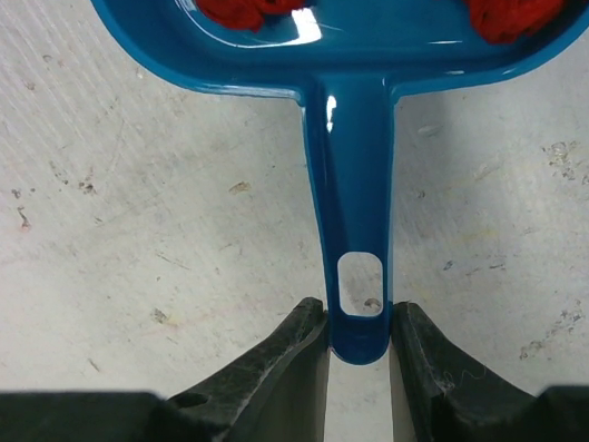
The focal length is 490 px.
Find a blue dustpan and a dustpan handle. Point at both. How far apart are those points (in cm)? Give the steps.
Blue dustpan: at (383, 43), depth ≈ 12.0 cm
Dustpan handle: at (346, 106), depth ≈ 11.7 cm
Difference in the image plane ≈ 1.9 cm
Depth difference = 12.0 - 11.7 = 0.3 cm
Straight-line distance = sqrt(difference in the image plane^2 + depth difference^2) = sqrt(1.9^2 + 0.3^2) = 1.9 cm
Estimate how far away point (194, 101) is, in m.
0.144
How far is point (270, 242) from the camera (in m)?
0.167
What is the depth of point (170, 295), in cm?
18.0
